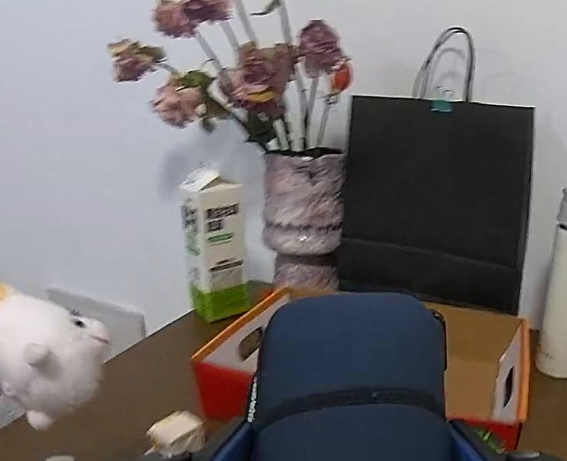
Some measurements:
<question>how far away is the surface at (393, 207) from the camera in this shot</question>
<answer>68.9 centimeters</answer>
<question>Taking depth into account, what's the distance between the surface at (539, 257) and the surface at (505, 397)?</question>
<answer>29.4 centimeters</answer>
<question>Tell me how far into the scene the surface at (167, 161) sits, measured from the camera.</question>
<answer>104.4 centimeters</answer>
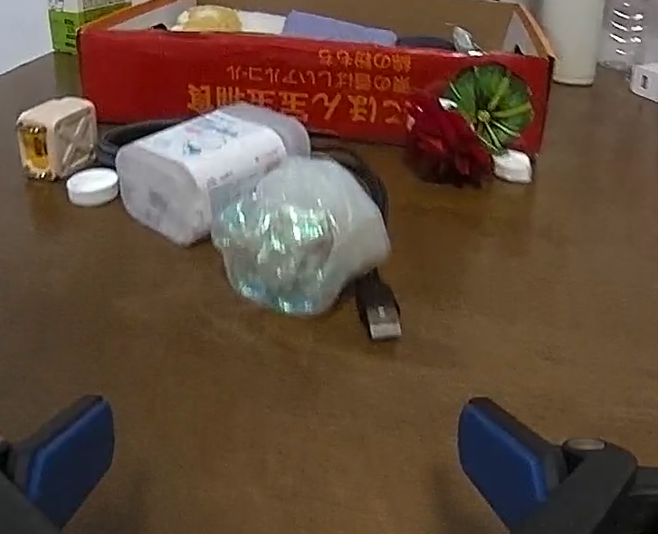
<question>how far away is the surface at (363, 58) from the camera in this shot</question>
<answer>41.1 centimeters</answer>
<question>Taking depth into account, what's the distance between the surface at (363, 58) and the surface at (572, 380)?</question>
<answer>24.9 centimeters</answer>
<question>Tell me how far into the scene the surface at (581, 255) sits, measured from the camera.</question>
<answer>33.3 centimeters</answer>
